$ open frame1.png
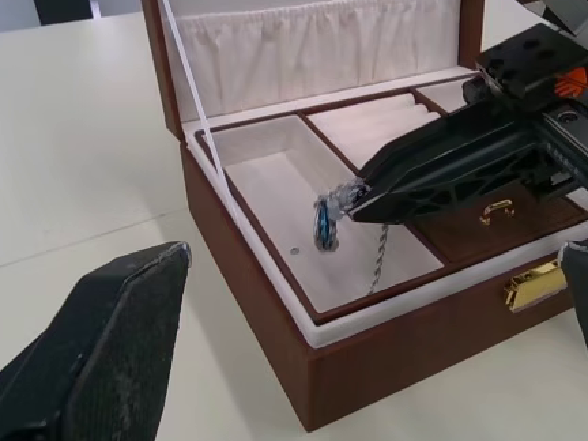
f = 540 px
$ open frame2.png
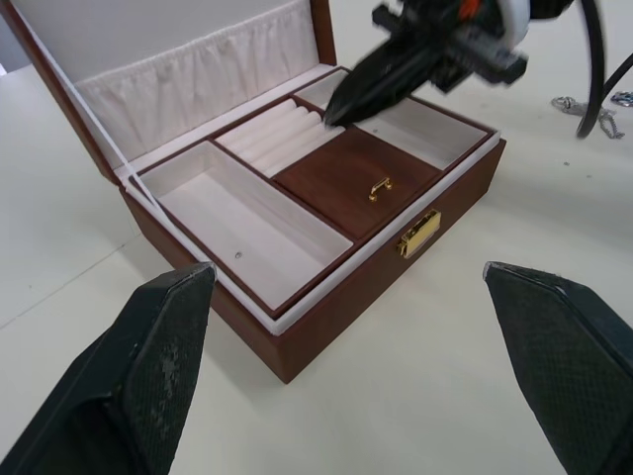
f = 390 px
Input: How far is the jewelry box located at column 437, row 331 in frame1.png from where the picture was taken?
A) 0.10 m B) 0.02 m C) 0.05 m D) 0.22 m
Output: D
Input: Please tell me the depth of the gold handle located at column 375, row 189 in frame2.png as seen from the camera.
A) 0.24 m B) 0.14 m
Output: A
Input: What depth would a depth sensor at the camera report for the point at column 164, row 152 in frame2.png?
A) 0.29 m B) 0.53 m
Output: A
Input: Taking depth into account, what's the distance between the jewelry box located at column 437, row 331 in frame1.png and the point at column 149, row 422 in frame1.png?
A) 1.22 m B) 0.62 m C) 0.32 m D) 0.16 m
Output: D
